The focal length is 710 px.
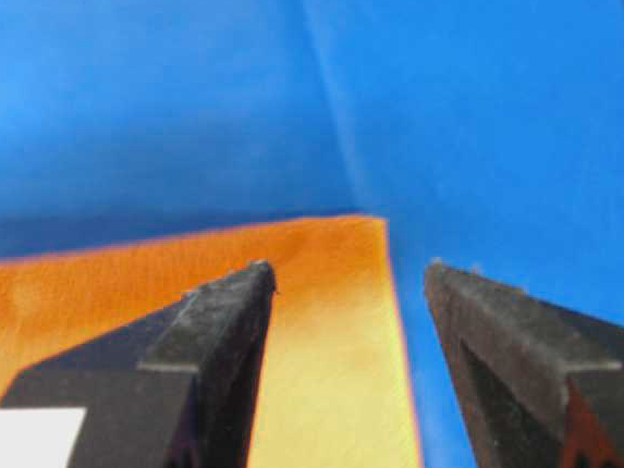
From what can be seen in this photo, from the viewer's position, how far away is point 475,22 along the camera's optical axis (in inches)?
13.93

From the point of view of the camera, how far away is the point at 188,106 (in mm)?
312

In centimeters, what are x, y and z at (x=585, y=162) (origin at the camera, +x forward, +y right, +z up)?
(34.1, 13.2, 3.4)

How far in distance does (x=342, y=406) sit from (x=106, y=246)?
115mm

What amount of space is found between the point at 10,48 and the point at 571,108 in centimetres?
26.1

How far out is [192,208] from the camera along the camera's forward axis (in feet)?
0.98

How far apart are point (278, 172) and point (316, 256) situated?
4.1cm

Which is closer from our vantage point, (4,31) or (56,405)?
(56,405)

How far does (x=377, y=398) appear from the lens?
0.29 metres

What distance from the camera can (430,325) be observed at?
0.30m

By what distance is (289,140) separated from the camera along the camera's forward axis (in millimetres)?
316

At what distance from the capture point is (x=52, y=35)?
12.23 inches

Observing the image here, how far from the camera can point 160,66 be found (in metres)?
0.32

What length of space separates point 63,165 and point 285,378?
12.6 centimetres

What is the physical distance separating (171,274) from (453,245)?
124mm

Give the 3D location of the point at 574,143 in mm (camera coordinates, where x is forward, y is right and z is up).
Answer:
(343, 127, 44)

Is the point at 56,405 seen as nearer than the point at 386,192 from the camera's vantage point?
Yes

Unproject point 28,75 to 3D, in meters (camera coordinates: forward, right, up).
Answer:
(0.303, -0.120, 0.067)

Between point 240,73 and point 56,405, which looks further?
point 240,73

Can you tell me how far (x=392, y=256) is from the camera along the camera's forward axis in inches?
12.09

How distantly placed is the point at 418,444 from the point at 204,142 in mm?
156
